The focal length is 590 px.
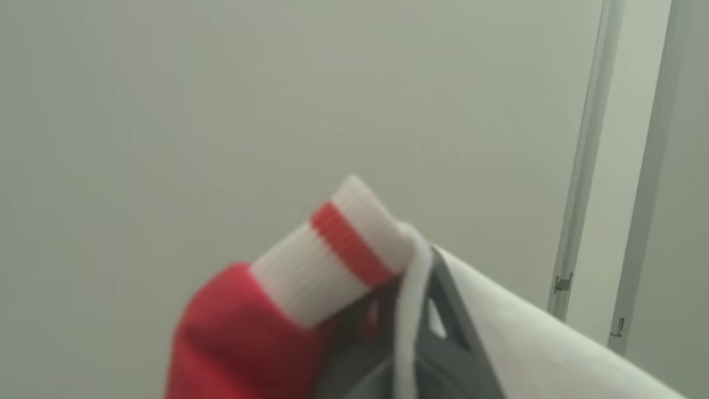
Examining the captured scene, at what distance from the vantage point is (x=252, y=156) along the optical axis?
648 mm

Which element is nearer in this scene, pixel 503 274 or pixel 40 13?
pixel 40 13

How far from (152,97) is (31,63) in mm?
101

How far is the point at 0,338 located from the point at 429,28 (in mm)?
575

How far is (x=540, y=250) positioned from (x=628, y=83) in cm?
35.1

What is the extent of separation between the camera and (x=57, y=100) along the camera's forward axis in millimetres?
527

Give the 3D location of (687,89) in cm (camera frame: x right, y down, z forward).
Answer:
(46.9, -15.6, 79.4)

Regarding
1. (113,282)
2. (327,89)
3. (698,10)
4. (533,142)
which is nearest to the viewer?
(113,282)

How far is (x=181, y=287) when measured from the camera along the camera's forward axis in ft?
2.072

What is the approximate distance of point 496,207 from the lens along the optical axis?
3.025ft

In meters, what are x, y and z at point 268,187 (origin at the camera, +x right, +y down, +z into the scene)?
(-0.094, -0.013, 0.670)

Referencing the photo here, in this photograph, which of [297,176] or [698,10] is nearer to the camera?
[297,176]

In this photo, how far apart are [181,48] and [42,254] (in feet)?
0.739

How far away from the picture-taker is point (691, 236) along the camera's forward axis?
0.798 metres

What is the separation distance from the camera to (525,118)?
0.917m

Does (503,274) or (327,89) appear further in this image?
(503,274)

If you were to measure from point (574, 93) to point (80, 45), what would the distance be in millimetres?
758

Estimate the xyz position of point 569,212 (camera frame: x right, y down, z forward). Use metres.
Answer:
(0.392, 0.024, 1.047)

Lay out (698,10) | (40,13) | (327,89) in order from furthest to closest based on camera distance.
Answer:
(698,10) > (327,89) > (40,13)

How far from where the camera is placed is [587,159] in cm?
102.5

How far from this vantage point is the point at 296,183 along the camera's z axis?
2.265 ft

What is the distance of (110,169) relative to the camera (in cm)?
56.5

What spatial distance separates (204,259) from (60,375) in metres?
0.170
